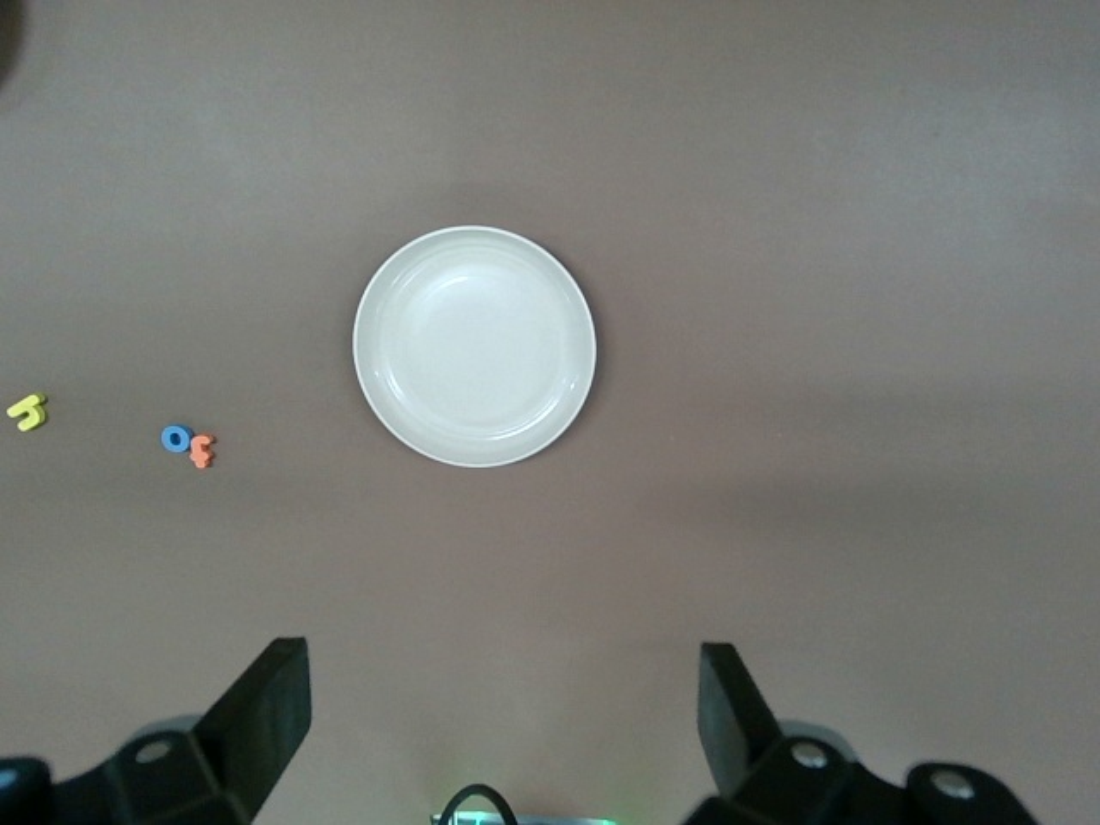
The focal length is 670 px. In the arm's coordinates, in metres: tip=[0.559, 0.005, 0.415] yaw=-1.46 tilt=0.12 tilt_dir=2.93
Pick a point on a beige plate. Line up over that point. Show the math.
Beige plate: at (475, 349)
Going straight down, the gripper lands at: (554, 376)
Gap right in the picture ≈ -0.067 m
Gap up in the picture ≈ 0.023 m
Picture right, in the arm's axes = (cos(yaw), sin(yaw)) = (cos(-1.46), sin(-1.46)) = (0.111, -0.994)
Picture up, in the arm's axes = (-sin(yaw), cos(yaw)) = (0.994, 0.111)
Move = gap right * picture right + gap up * picture up = -0.067 * (0.111, -0.994) + 0.023 * (0.994, 0.111) = (0.015, 0.069) m
Goal = tip + move = (0.559, 0.005) + (0.015, 0.069) = (0.574, 0.074) m
Length of the move = sqrt(0.015^2 + 0.069^2) = 0.071 m
Lined up to begin with (within 0.02 m)? 0.071 >= 0.02, so no
